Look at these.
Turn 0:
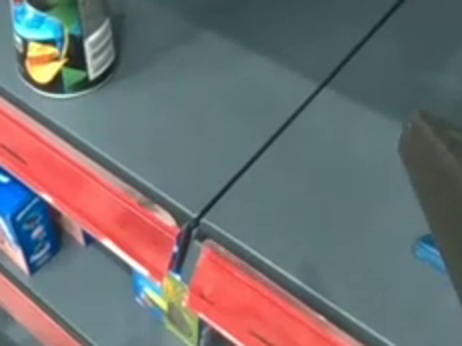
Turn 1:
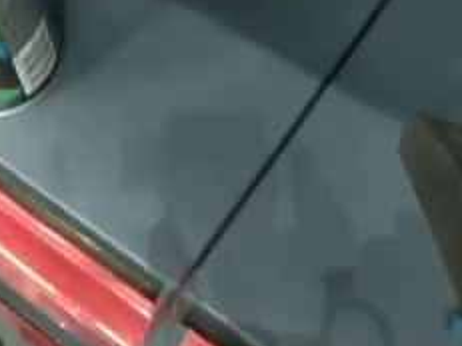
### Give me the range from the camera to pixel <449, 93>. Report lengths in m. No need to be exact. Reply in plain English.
Looks like 0.33m.

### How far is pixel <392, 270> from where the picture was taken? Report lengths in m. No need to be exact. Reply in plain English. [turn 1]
I'd estimate 0.30m.

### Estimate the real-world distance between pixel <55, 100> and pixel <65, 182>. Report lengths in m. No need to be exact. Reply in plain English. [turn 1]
Around 0.04m.

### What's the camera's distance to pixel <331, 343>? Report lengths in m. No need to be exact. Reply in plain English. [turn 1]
0.28m from the camera.

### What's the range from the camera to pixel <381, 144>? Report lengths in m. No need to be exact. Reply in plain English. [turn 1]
That's 0.32m.

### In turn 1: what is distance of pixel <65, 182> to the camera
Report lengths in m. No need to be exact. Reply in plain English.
Around 0.29m.

